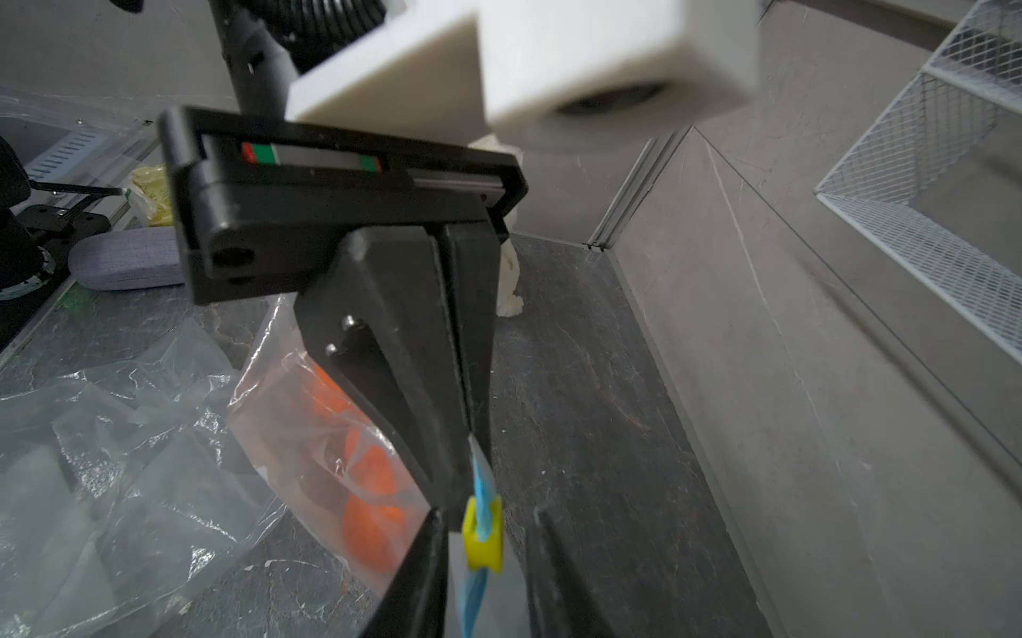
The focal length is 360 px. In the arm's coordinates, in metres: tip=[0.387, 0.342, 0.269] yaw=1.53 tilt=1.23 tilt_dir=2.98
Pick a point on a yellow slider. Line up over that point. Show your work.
Yellow slider: at (484, 532)
Where the gripper would land: (496, 523)
Offset right in the picture ≈ -0.006 m
Offset up in the picture ≈ -0.005 m
Picture right, in the arm's axes = (cos(yaw), sin(yaw)) = (cos(1.53), sin(1.53)) = (0.041, 0.999)
Picture up, in the arm's axes = (-sin(yaw), cos(yaw)) = (-0.999, 0.041)
Move = offset right * picture right + offset up * picture up = -0.006 * (0.041, 0.999) + (-0.005) * (-0.999, 0.041) = (0.005, -0.006) m
New position = tip + move = (0.387, 0.342) + (0.005, -0.006) = (0.392, 0.336) m
Length of the move = sqrt(0.005^2 + (-0.006)^2) = 0.008 m
Lined up before the move (within 0.02 m)? 0.008 < 0.02, so yes
